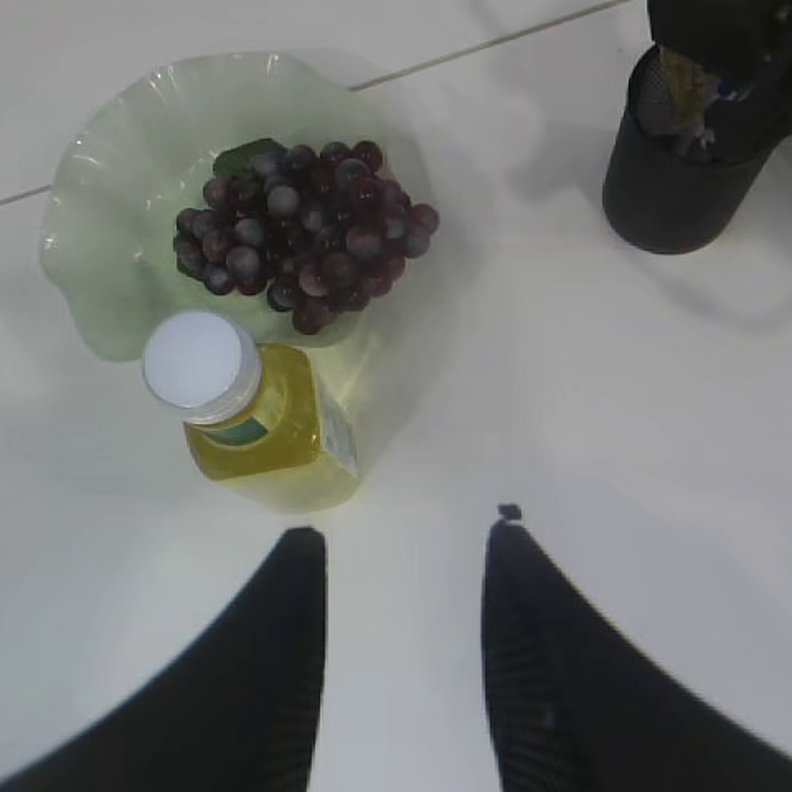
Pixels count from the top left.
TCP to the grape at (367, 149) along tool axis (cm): 37.4
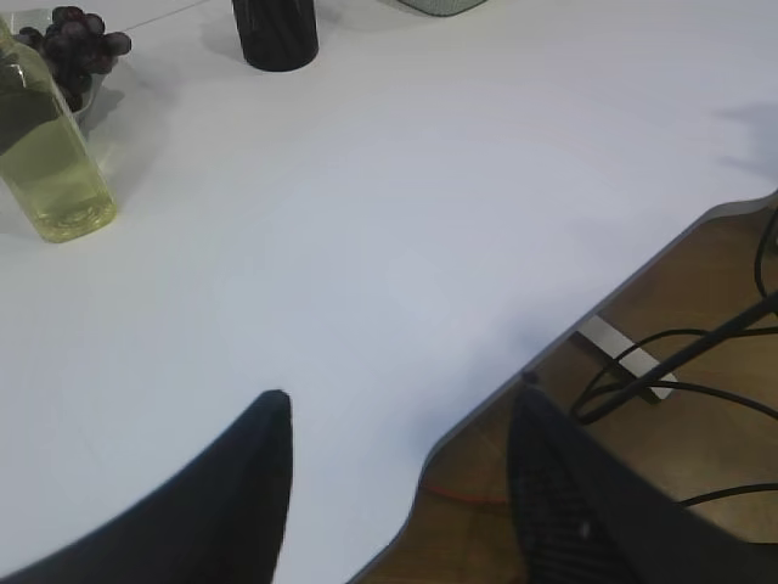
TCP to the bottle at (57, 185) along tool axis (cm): 32.6
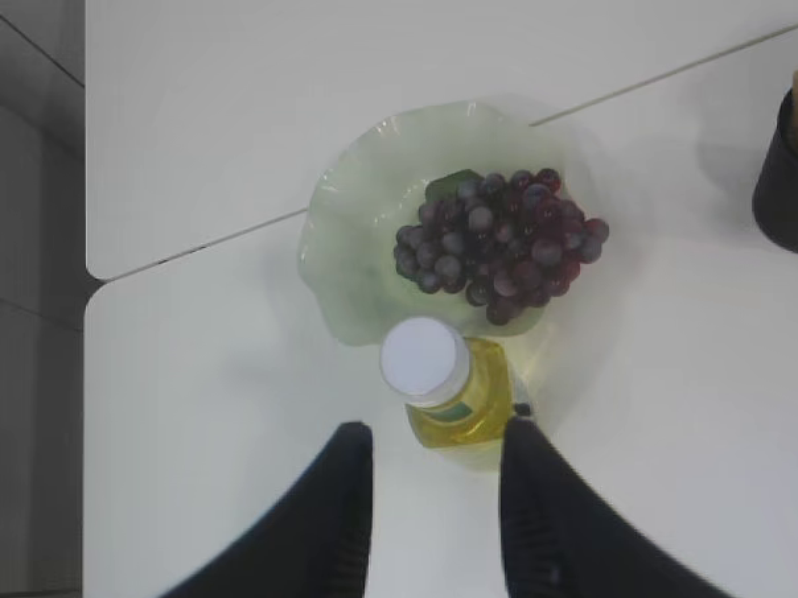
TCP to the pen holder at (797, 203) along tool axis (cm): 31.1
